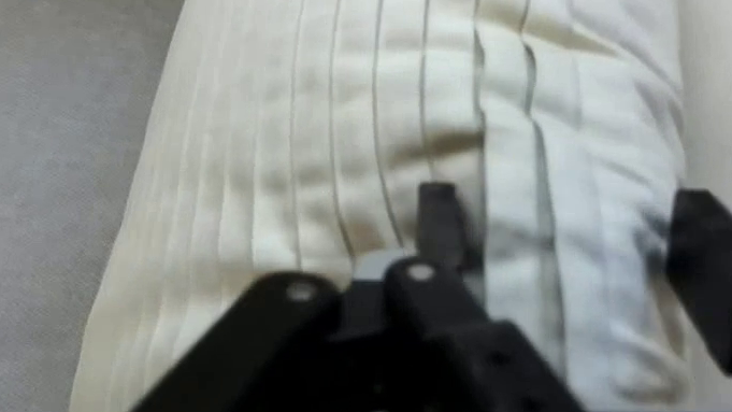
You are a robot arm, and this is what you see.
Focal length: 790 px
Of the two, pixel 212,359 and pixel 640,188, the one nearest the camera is pixel 212,359.
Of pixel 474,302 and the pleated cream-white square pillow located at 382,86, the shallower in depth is pixel 474,302.
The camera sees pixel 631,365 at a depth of fifteen centimetres.
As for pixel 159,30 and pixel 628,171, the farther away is pixel 159,30.
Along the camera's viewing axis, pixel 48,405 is forty centimetres out.
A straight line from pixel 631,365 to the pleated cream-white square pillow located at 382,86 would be eight centimetres long.
